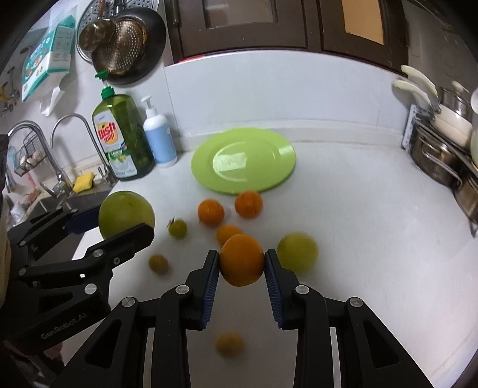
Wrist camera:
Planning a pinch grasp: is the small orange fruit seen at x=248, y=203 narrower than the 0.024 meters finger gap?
Nope

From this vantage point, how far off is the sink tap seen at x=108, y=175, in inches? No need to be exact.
About 17 inches

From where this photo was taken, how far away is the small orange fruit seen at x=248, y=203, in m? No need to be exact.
About 0.26 meters

